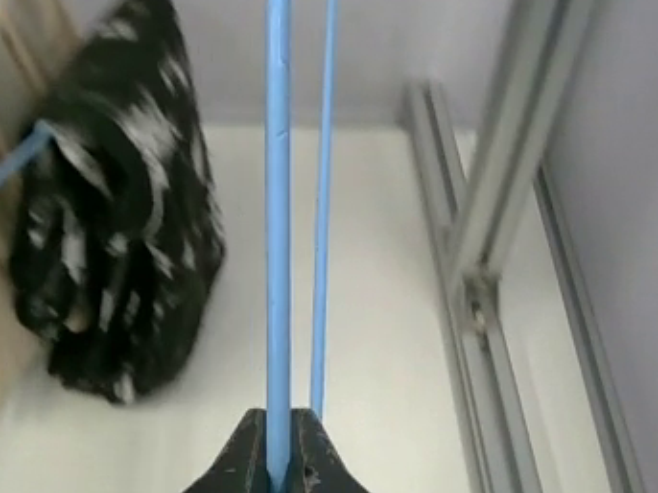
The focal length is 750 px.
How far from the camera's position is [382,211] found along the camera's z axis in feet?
2.598

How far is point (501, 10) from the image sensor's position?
82.3 cm

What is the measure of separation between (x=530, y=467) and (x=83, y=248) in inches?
14.28

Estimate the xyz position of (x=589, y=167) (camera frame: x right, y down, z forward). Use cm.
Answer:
(25.6, -7.6, 75.7)

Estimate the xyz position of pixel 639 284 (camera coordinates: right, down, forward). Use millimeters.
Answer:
(264, 33, 647)

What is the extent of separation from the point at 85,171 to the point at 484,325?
37.5 centimetres

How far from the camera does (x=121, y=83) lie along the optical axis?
434 mm

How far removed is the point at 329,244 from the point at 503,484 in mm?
299

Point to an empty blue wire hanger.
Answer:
(282,137)

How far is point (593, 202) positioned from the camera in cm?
74.3

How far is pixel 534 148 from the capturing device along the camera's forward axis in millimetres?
552

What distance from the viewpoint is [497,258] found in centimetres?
63.8

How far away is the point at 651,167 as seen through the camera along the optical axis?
639mm

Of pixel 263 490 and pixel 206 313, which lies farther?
pixel 206 313

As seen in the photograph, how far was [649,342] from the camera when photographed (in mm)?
627

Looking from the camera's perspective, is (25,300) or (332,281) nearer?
(25,300)

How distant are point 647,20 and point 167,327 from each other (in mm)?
469

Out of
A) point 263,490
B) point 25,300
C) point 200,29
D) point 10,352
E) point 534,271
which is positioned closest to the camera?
point 263,490
